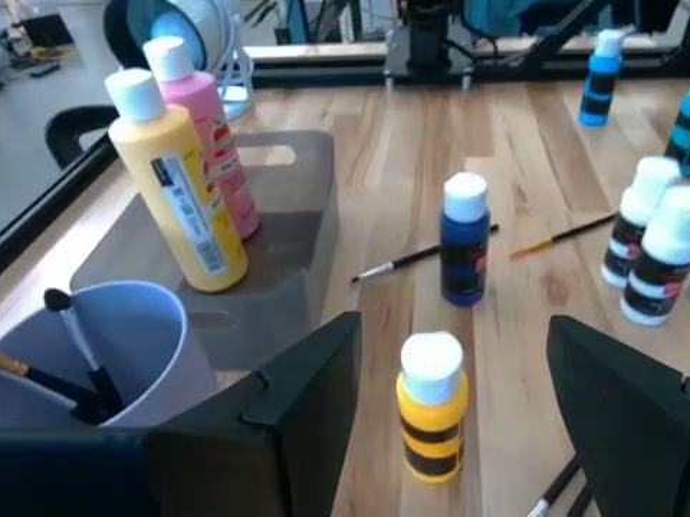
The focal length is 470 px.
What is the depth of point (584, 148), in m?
0.518
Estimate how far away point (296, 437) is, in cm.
6.3
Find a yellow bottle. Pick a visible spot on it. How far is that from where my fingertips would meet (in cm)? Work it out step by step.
Where the fingertips would meet: at (458, 343), depth ≈ 11.0 cm
Yellow bottle: at (151, 131), depth ≈ 28.5 cm
Forward = object depth - fingertip depth = 28.5 - 11.0 = 17.5 cm
Right of the fingertips ≈ -17.3 cm
Down from the fingertips ≈ -10.0 cm
Total distance = √(forward² + right² + down²) = √(17.5² + (-17.3)² + (-10.0)²) = 26.6 cm
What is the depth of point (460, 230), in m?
0.307
